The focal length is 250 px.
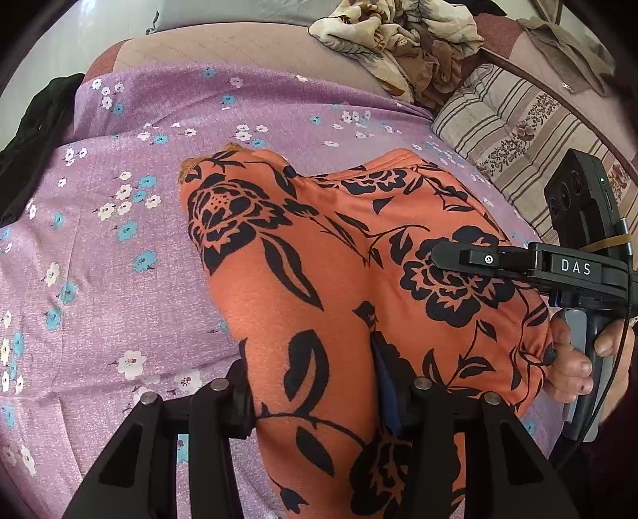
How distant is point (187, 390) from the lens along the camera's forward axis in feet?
0.399

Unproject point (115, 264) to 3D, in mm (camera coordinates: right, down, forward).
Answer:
(-169, -9, 154)

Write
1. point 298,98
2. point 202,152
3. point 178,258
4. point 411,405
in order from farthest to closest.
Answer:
point 298,98, point 202,152, point 178,258, point 411,405

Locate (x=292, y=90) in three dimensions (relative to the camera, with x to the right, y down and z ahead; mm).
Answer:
(-46, -332, 349)

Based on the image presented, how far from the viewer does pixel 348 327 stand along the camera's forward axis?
99 millimetres

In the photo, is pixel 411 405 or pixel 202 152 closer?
pixel 411 405

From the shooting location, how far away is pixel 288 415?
0.243 ft

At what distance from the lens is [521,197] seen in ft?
1.237

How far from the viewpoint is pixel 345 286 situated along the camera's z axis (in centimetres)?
11.1

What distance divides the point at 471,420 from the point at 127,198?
0.318 meters

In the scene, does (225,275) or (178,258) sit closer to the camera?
(225,275)

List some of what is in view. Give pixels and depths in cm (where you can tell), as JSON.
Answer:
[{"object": "orange garment", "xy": [302, 255], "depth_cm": 10.9}, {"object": "purple sheet", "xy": [119, 248], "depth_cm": 16.3}, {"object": "striped cushion", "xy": [507, 132]}]

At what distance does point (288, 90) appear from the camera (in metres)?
0.347

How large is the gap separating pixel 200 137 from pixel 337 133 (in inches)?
8.60

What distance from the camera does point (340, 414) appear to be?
0.252ft

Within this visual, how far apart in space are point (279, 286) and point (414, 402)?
0.219 feet

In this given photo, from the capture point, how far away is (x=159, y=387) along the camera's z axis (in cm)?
11.6

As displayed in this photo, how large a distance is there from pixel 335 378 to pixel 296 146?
12.04 inches
